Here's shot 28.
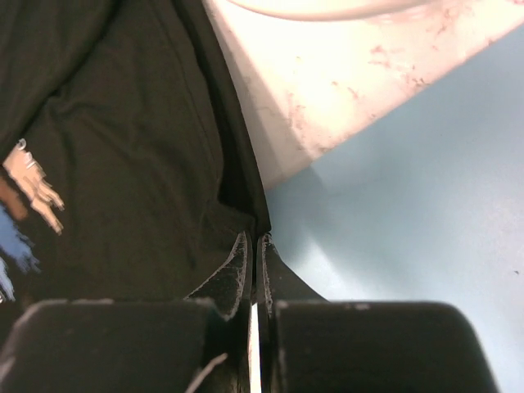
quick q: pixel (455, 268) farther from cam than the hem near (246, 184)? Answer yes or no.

no

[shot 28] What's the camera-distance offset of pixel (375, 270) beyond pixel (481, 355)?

0.123 m

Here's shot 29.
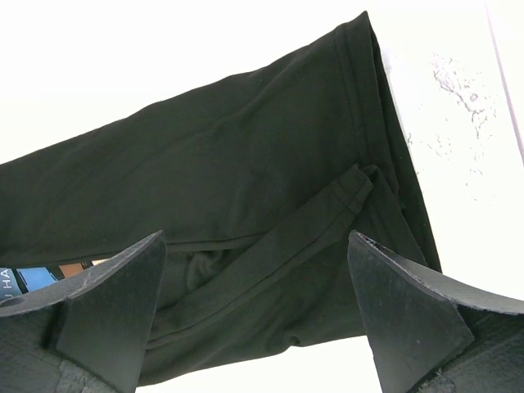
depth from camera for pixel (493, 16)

0.183 m

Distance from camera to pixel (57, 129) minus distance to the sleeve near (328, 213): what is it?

0.123 m

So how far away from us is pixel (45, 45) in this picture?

0.322 m

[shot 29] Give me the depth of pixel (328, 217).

0.194 m

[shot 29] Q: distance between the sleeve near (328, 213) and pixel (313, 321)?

0.080 m

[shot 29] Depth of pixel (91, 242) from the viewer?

0.296 m

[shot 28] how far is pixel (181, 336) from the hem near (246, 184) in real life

0.152 m

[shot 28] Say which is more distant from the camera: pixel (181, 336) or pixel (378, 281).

pixel (378, 281)

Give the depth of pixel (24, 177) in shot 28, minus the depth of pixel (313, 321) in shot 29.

0.092 m

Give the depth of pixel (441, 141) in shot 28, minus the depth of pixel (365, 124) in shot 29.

-0.065 m

